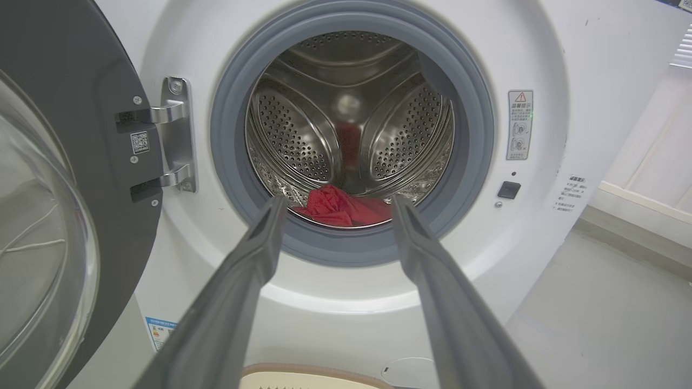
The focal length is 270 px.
Tell me how far into the scene the spot at pixel <605, 215> sits, measured from the camera. Give it in centimeters.

about 146.2 cm

depth from camera for the spot at pixel <600, 134>
Give it in centimeters.

about 28.4 cm

Which object has the greater depth, the spot at pixel <470, 43> or the spot at pixel <81, 71>?

the spot at pixel <470, 43>

Camera-to-spot at pixel <394, 98> range in centimeters?

about 65.8 cm

What's the camera's distance to the spot at pixel <314, 294> in centimeters?

about 43.4 cm

i need the depth for the spot at pixel <569, 145>
Give it in centimeters.

about 29.1 cm

